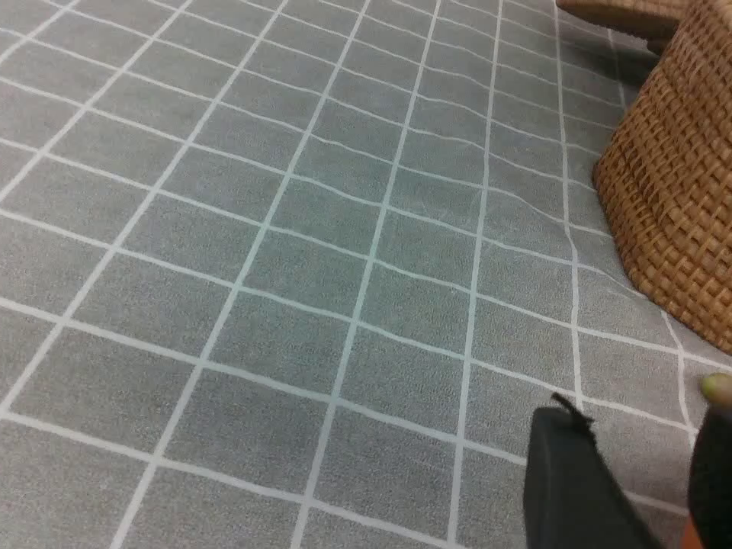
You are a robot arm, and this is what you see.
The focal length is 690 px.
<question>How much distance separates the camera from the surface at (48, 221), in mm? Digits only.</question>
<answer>246</answer>
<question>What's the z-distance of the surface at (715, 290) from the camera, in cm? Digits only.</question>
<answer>29.8</answer>
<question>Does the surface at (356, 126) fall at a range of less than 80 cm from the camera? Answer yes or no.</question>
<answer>Yes.</answer>
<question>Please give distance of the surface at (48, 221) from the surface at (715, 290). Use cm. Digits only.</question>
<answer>27.0</answer>
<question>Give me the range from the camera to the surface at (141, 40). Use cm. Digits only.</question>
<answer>35.0</answer>
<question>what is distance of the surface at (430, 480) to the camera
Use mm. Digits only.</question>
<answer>215</answer>
